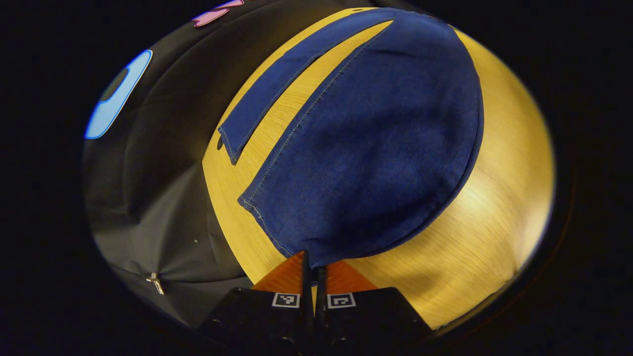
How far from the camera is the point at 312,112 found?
17.1cm

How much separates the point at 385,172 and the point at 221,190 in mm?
317

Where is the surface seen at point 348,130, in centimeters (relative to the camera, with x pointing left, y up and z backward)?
(-3.1, 5.4, -14.1)

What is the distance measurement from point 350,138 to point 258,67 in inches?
18.88

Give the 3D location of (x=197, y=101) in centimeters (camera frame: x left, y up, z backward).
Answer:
(33.3, 25.4, -29.4)

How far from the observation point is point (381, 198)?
0.114m

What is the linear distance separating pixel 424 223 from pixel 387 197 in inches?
1.44

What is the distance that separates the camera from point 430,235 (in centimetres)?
9.1

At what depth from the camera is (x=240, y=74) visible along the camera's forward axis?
33.5 centimetres

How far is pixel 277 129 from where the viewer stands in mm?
216

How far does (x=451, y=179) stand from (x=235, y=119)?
0.402 metres

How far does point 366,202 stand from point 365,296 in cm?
8.1

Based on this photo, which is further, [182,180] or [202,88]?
[182,180]

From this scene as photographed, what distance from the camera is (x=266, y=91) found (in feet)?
0.867

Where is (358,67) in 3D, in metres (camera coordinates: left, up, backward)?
(-0.051, 0.156, -0.140)

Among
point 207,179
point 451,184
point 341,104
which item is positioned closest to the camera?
point 451,184

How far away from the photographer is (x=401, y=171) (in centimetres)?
10.6

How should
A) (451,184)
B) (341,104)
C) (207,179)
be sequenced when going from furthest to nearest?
(207,179) → (341,104) → (451,184)

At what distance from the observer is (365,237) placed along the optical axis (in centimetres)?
11.5

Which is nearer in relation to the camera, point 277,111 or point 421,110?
point 421,110

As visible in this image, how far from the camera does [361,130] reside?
13.3cm

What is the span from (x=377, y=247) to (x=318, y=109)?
17.1cm

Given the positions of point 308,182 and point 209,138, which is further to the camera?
point 209,138
